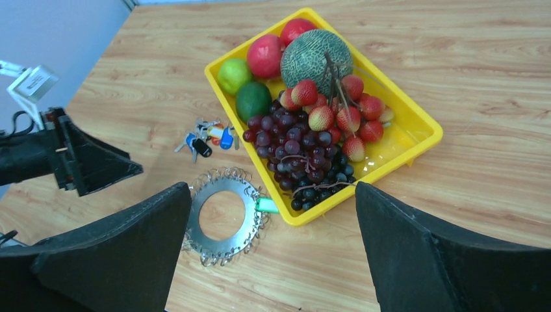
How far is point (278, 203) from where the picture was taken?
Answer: around 0.387 meters
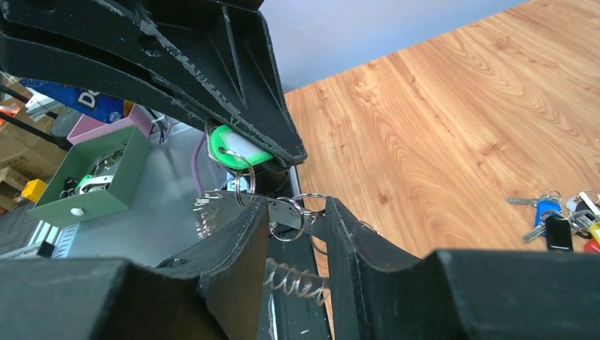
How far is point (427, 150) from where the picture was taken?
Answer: around 0.465 meters
